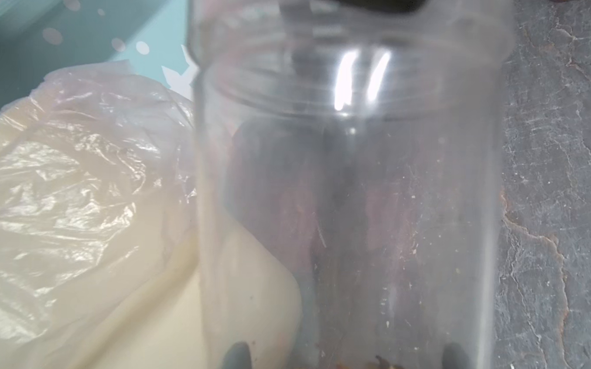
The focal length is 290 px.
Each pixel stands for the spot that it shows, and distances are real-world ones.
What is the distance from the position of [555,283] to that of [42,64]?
2.340 feet

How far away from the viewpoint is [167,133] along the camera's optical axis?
184 mm

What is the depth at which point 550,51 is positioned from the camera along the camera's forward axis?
336 millimetres

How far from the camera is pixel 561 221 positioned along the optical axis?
9.01 inches

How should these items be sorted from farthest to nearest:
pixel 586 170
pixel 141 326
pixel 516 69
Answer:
pixel 516 69 → pixel 586 170 → pixel 141 326

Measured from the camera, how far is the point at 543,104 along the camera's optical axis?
11.88 inches

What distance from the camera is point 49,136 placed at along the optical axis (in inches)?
6.17

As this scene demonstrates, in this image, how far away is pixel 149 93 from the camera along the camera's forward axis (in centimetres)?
19.2

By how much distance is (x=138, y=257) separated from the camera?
6.07 inches

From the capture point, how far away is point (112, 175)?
0.16 meters

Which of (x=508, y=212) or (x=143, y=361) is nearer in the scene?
(x=143, y=361)

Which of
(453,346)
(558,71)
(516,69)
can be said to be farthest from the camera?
(516,69)

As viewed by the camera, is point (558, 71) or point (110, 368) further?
point (558, 71)

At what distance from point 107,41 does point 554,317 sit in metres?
0.72

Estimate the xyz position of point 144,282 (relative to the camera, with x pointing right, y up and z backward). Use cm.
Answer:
(-7.4, -4.7, -16.1)

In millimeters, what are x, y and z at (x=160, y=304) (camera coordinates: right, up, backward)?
(-83, -71, -199)

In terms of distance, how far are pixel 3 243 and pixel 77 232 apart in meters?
0.02

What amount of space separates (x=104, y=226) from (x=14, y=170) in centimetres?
4.1

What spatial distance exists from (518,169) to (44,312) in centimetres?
37.0

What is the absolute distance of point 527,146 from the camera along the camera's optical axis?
0.28 m

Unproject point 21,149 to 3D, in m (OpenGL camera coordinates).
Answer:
(-0.118, 0.014, -0.152)

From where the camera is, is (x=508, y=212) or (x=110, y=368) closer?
(x=110, y=368)
